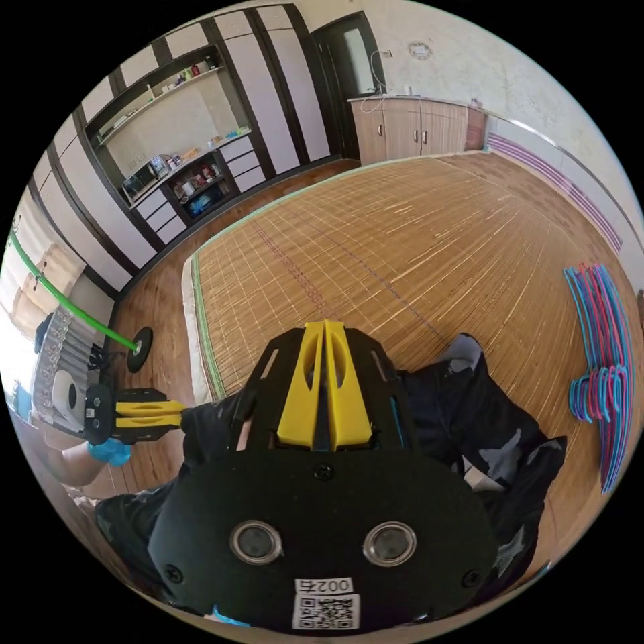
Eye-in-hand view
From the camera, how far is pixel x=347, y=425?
approx. 6 cm
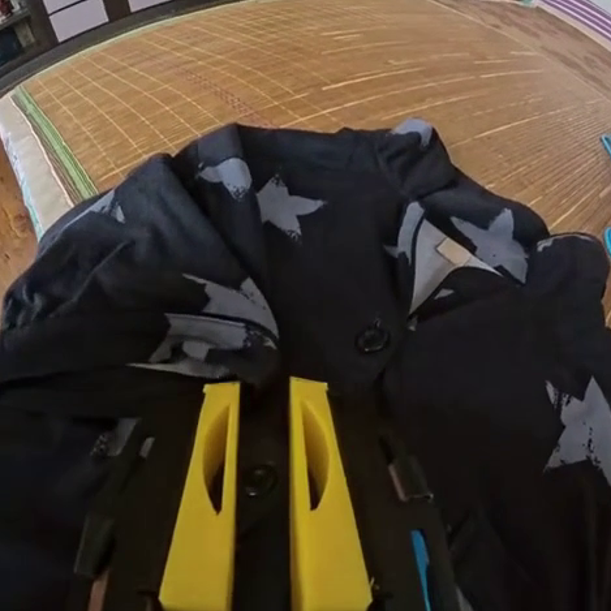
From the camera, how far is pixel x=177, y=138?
approx. 36 cm
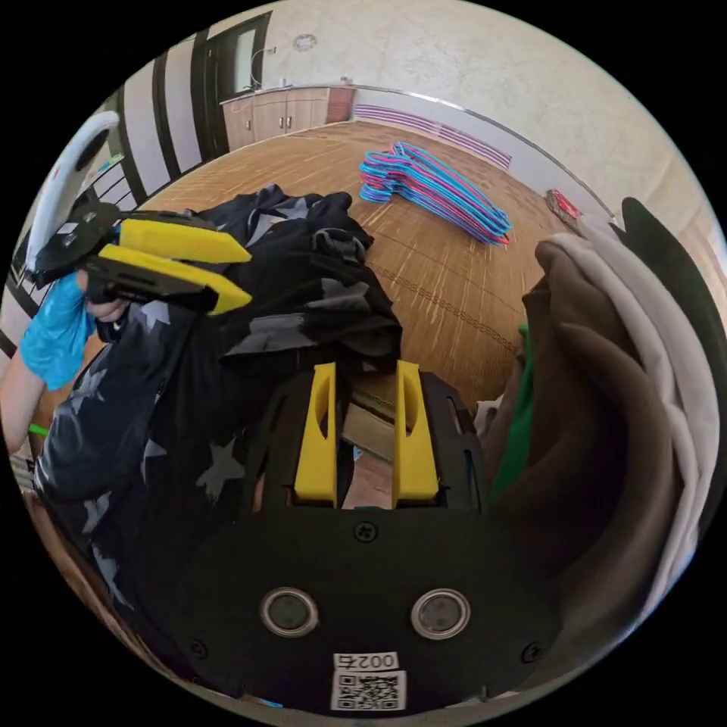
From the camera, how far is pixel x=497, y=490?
approx. 14 cm
